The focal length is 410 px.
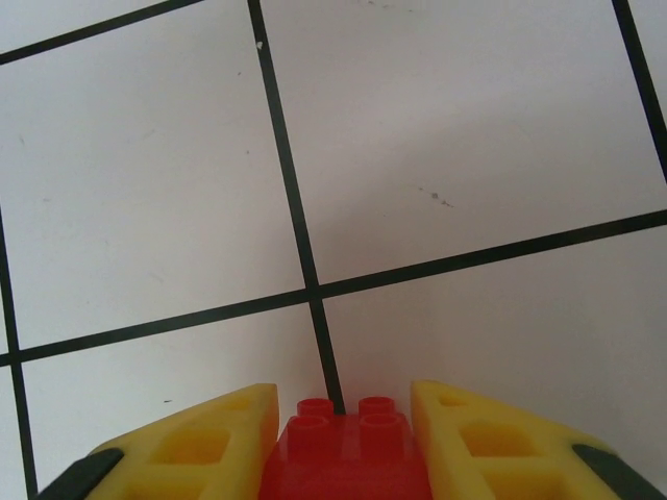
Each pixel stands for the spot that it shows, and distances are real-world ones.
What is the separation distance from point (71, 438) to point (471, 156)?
147 millimetres

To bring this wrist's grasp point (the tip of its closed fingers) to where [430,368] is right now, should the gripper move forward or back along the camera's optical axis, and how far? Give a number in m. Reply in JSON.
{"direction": "forward", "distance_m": 0.019}

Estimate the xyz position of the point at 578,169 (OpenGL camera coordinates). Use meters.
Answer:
(0.066, 0.023, -0.110)

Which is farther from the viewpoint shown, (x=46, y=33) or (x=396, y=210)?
(x=46, y=33)

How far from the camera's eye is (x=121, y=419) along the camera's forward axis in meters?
0.124

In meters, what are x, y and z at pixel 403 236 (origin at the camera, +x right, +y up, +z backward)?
(0.020, 0.005, -0.116)

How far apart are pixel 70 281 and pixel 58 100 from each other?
0.198ft

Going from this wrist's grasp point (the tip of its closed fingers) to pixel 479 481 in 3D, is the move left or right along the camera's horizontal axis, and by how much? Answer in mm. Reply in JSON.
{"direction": "right", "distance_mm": 18}

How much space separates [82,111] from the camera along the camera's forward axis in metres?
0.133

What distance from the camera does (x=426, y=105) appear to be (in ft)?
0.385

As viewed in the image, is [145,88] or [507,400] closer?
[507,400]

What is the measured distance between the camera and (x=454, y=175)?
0.115 metres

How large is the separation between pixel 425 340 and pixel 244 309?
0.172 feet

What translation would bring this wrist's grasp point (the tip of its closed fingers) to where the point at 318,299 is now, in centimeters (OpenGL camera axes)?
(-0.6, 2.2, -2.5)

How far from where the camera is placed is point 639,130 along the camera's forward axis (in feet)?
0.356

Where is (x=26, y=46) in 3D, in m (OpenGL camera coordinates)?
(-0.104, 0.071, -0.138)

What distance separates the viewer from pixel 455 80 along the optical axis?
0.382 feet

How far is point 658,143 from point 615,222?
0.024 meters

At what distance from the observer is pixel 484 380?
110 mm

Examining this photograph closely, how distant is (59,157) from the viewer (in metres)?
0.134

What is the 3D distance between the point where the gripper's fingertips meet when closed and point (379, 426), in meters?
0.015

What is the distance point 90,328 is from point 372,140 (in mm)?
104

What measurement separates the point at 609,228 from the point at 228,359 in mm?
111

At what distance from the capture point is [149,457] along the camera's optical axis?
0.062 meters
